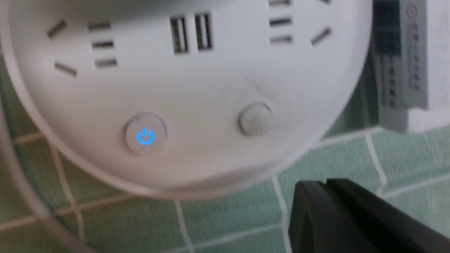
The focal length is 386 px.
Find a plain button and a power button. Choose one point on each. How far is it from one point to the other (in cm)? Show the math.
Plain button: at (255, 118), depth ≈ 14.6 cm
Power button: at (145, 136), depth ≈ 14.3 cm
Difference across the image ≈ 4.2 cm
Depth difference = 14.6 − 14.3 = 0.3 cm
Distance = √(difference across the image² + depth difference²) = √(4.2² + 0.3²) = 4.2 cm
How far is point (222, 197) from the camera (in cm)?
18.7
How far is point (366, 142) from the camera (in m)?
0.185
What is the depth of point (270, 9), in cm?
13.6
